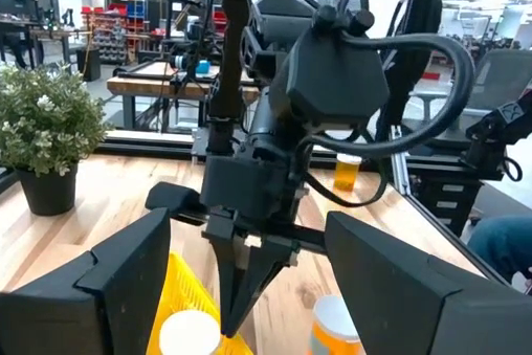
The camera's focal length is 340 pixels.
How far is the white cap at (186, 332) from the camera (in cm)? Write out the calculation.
Real size ≈ 4.3 cm
Opposite edges: (160, 332), (219, 332)
Size in the image = 219 - 160 = 59 px
Depth = focal length · real size / size in the image = 340 · 4.3 / 59 = 24.8 cm
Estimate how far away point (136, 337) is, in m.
0.08
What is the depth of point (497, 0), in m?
3.38
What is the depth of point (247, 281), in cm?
25.7
